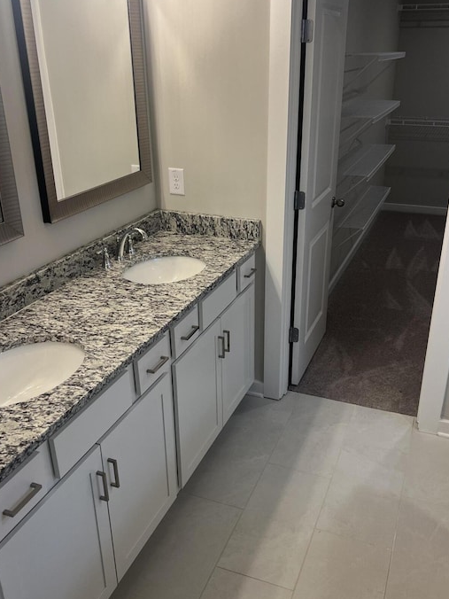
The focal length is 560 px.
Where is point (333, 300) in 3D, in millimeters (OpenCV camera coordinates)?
(799, 9, 4078)

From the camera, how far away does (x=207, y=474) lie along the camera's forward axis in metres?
2.47

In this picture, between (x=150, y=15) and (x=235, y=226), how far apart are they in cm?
97

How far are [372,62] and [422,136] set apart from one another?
224cm

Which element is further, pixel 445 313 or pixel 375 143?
pixel 375 143

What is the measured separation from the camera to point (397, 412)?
2.85 metres

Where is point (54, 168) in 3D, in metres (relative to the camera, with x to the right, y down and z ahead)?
(-0.61, -0.47, 2.02)

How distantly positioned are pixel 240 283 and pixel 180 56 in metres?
1.02

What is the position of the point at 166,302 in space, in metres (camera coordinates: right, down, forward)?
(-0.20, 0.01, 2.00)

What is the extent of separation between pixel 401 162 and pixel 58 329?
5.26m

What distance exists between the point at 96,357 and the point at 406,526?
55.3 inches

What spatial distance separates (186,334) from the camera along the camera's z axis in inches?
80.1

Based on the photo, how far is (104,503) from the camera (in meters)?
1.66

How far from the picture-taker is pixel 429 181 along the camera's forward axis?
610 cm

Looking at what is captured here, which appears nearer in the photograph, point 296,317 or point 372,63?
point 296,317

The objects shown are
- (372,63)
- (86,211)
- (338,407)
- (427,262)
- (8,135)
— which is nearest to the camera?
(8,135)

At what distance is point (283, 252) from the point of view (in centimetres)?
262

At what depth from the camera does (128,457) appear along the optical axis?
177 centimetres

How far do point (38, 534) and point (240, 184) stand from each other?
5.54 ft

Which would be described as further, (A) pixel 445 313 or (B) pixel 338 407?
(B) pixel 338 407

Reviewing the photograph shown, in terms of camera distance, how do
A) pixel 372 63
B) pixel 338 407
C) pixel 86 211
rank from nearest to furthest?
pixel 86 211 < pixel 338 407 < pixel 372 63

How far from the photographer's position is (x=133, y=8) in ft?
7.64

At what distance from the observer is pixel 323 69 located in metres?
2.56
